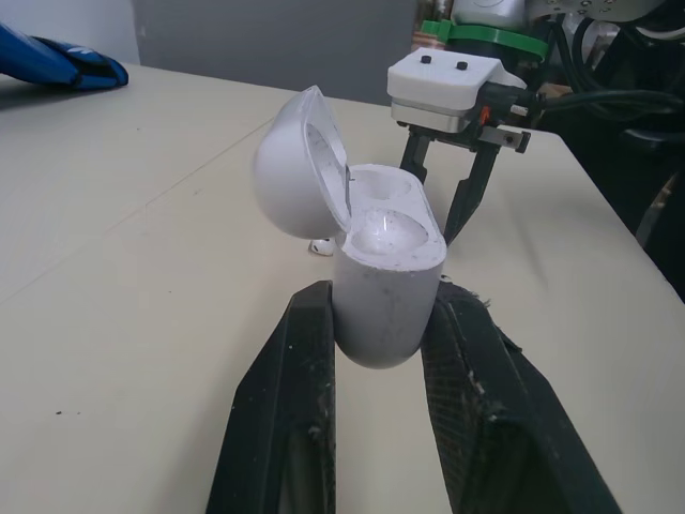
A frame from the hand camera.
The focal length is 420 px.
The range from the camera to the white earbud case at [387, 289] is 7.2 centimeters.
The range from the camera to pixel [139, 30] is 74.7 centimeters.
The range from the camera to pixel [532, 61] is 26.0 centimeters.
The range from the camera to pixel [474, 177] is 25.7 centimeters.
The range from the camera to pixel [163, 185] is 33.2 centimeters.
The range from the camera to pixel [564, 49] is 27.2 centimeters.
